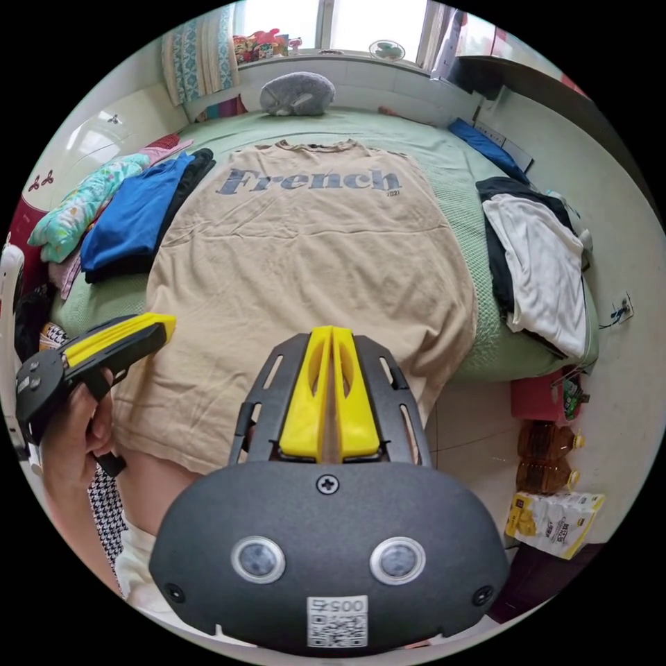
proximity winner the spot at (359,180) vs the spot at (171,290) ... The spot at (171,290).
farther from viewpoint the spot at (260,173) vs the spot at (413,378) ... The spot at (260,173).
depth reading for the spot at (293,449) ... 5.9 centimetres.
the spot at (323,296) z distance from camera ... 21.3 centimetres.
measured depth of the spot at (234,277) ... 22.3 centimetres.
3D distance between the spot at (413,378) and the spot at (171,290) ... 34.8 centimetres.
